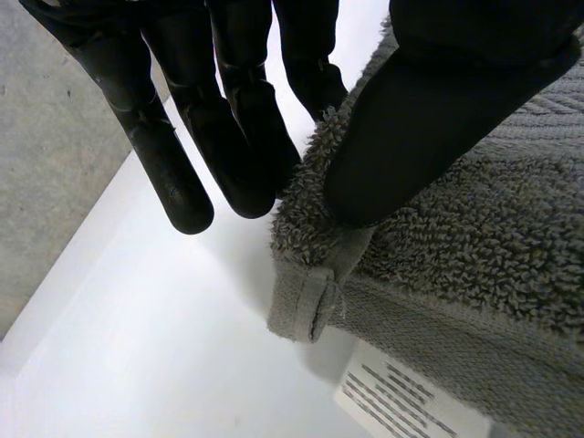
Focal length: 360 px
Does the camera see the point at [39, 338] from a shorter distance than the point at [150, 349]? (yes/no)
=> No.
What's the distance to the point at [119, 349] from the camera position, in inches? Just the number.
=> 10.4
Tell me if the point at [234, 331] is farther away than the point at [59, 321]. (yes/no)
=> No.
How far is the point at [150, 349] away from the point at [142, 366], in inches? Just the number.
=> 0.4
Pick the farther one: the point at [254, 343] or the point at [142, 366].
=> point at [142, 366]
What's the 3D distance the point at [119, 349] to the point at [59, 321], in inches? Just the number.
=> 6.0
